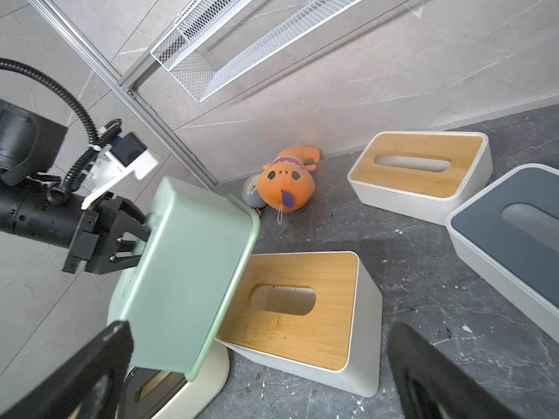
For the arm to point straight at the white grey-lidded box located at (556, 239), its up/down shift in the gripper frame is 2.9 inches down.
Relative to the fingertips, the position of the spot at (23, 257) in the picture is higher.
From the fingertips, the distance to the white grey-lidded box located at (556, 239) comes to 13.1 inches.
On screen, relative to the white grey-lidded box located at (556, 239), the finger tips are lower.
